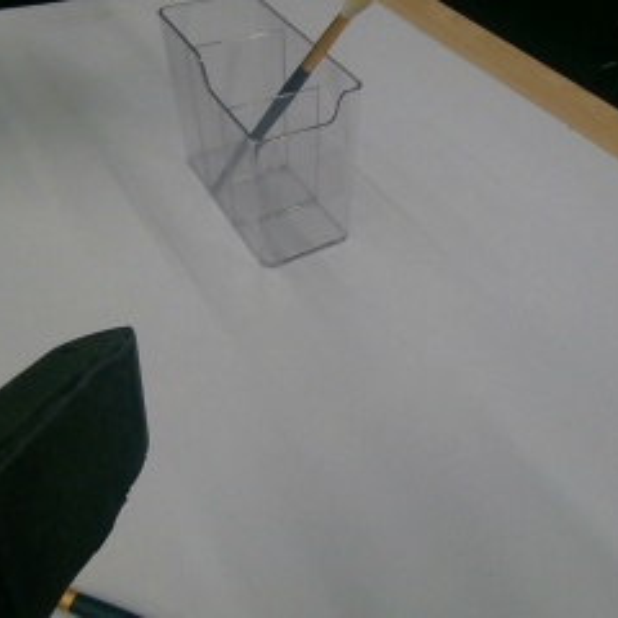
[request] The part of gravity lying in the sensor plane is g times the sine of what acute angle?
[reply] about 40 deg
